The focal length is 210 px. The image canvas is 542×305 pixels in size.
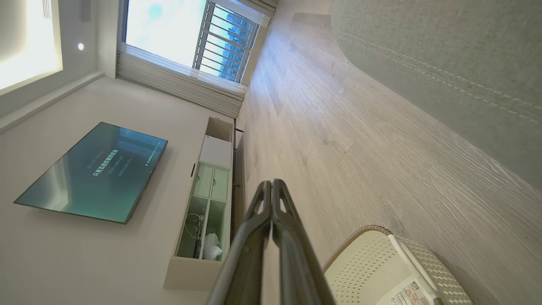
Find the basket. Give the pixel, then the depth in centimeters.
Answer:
(376, 259), 49.0 centimeters

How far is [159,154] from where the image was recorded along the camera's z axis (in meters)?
2.17

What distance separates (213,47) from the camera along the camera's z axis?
11.097ft

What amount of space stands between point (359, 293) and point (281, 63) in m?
1.87

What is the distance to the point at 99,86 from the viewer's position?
291.0 centimetres

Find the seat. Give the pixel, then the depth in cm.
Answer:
(445, 59), 19.8 cm

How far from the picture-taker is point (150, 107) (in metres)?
2.96

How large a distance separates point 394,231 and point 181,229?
1.28 m

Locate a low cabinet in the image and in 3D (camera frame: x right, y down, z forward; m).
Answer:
[203,212], at (-0.527, 0.465, 1.644)

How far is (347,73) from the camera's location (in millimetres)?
907

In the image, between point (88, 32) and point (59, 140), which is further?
point (88, 32)

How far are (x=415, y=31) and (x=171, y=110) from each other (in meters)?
3.38

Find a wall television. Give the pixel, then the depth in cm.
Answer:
(93,173), 167.4 cm

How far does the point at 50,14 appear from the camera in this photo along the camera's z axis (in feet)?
7.11

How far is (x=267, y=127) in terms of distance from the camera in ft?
6.01

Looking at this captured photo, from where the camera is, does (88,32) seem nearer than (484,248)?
No

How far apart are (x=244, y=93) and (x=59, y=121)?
2379 mm

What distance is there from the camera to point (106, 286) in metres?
1.21

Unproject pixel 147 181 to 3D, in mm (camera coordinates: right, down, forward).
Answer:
(-1091, 256, 1851)

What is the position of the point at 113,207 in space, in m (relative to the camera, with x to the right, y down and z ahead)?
(-1.162, 0.406, 1.525)

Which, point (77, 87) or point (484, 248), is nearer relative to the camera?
point (484, 248)
